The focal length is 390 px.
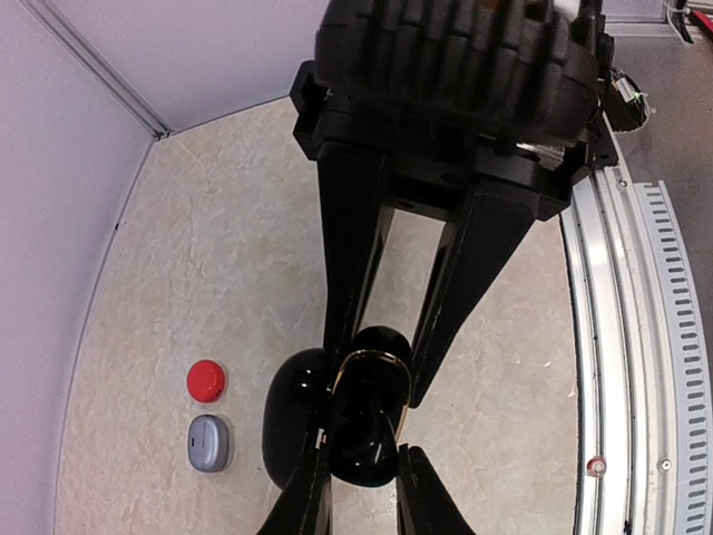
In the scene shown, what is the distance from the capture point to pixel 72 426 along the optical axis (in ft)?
1.563

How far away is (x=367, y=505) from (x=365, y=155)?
12.32 inches

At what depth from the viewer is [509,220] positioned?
10.5 cm

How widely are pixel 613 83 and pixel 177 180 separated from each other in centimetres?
68.4

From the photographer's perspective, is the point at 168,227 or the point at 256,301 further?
the point at 168,227

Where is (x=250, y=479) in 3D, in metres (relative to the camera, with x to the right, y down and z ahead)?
(-0.110, 0.216, 0.353)

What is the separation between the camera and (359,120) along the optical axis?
4.27 inches

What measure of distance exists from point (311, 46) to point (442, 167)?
0.610 meters

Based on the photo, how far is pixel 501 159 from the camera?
0.104 meters

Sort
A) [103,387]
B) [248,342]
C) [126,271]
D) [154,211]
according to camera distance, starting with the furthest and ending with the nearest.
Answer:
[154,211] > [126,271] > [103,387] > [248,342]

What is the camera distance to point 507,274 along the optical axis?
1.165 ft

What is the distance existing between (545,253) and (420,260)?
0.125 metres

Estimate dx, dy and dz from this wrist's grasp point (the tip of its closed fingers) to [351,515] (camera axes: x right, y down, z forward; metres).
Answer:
(-0.007, 0.172, 0.212)

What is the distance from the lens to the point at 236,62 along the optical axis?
0.632m

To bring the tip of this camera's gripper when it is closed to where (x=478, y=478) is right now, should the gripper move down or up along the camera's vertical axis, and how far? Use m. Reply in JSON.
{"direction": "down", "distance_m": 0.125}

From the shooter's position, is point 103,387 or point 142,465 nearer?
point 142,465

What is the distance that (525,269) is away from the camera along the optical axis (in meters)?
0.351

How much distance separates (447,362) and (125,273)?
1.708 ft

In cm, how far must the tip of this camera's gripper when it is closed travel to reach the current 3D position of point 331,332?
4.3

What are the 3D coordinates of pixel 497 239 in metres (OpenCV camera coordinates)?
(0.040, -0.008, 0.107)

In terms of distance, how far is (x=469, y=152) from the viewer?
4.13 inches

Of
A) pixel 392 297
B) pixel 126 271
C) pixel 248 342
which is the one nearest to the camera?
pixel 392 297

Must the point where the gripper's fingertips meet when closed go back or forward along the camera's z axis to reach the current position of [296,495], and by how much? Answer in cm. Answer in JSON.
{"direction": "back", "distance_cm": 2.5}

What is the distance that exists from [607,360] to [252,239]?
1.383ft

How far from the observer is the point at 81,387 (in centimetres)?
50.2

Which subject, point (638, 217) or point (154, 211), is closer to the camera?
point (638, 217)

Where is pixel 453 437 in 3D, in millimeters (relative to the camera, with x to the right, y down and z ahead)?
(82, 145, 310)
